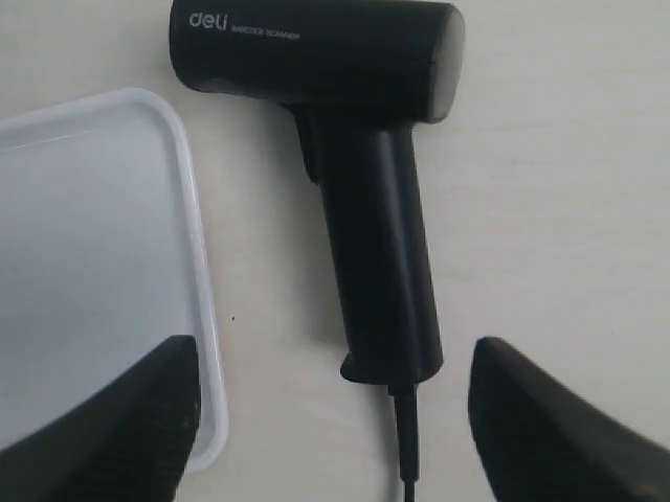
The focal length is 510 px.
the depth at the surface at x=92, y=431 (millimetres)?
77
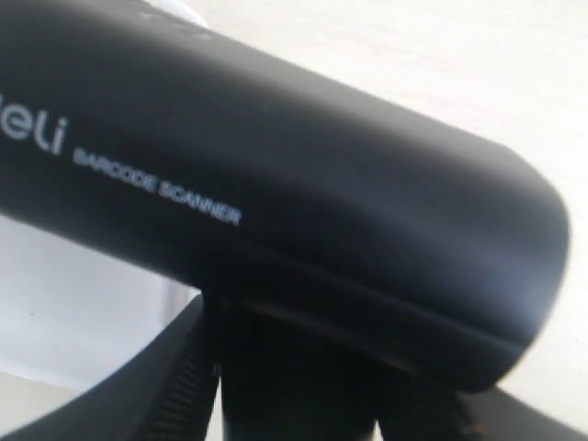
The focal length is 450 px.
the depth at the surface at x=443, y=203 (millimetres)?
62
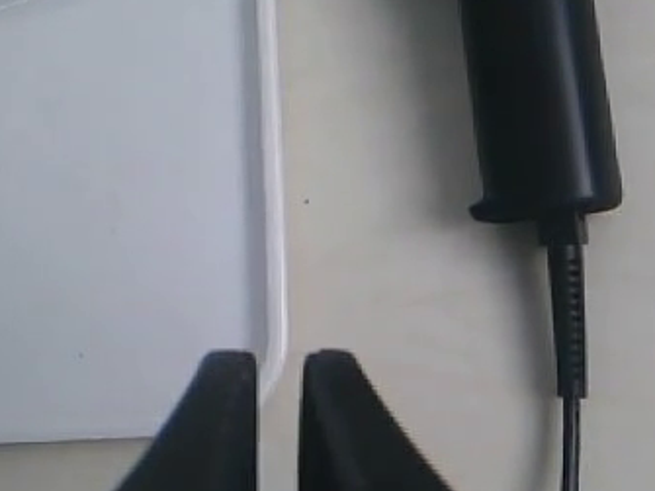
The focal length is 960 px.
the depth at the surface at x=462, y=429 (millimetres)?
294
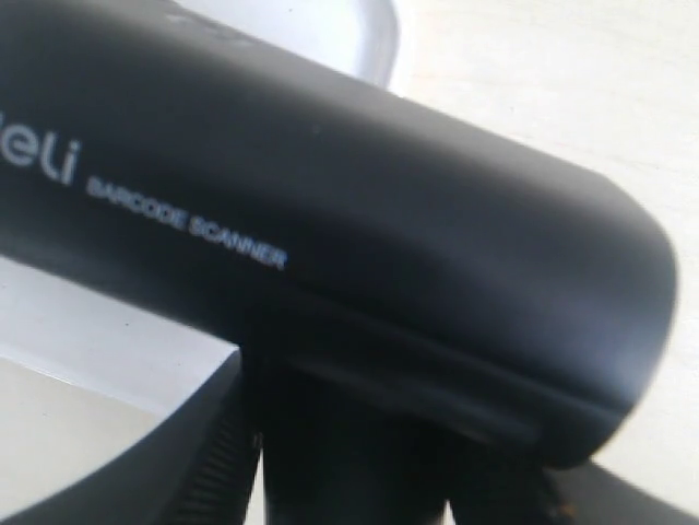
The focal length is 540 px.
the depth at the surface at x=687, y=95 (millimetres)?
179
